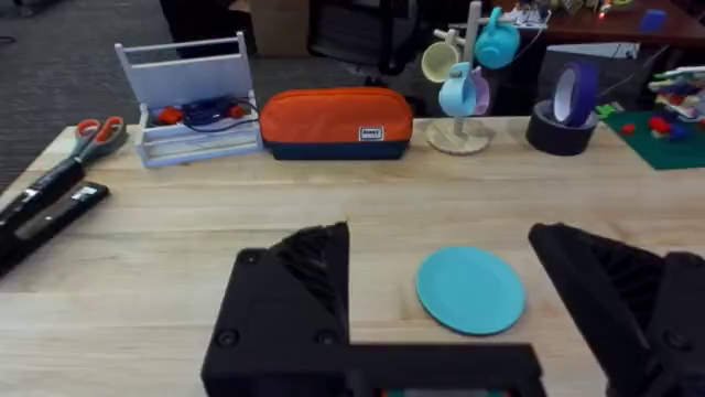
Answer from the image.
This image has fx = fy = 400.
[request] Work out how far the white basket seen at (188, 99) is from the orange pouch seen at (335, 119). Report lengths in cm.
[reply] 27.3 cm
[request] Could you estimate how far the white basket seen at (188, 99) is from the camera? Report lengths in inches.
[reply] 26.9 in
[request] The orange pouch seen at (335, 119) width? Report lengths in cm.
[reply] 10.6 cm
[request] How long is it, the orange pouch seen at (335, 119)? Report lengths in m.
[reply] 0.232 m
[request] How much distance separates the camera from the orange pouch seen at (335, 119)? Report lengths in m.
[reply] 0.595 m
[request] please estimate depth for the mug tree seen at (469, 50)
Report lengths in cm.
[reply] 56.4 cm
